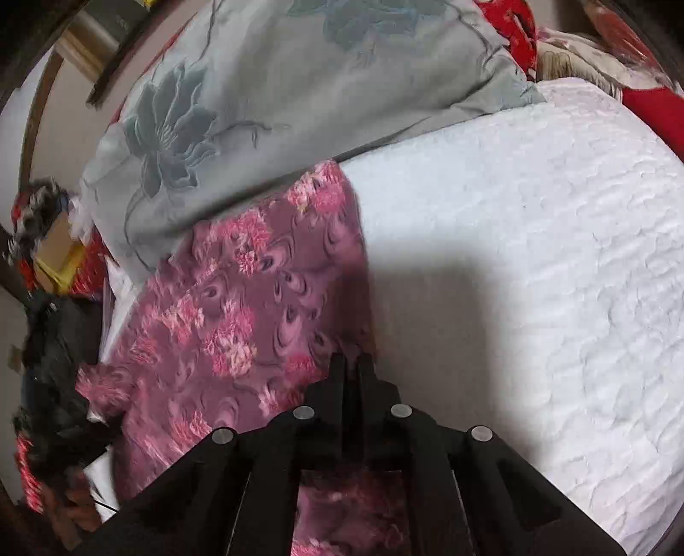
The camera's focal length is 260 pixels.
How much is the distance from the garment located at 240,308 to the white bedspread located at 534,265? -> around 18.6 centimeters
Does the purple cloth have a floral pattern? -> Yes, it does
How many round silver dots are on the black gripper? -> Four dots
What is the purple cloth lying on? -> It is lying on a bed with a white, quilted-looking cover.
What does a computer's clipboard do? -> It temporarily holds copied or cut data so that it can be pasted elsewhere.
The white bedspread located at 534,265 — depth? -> around 10.5 centimeters
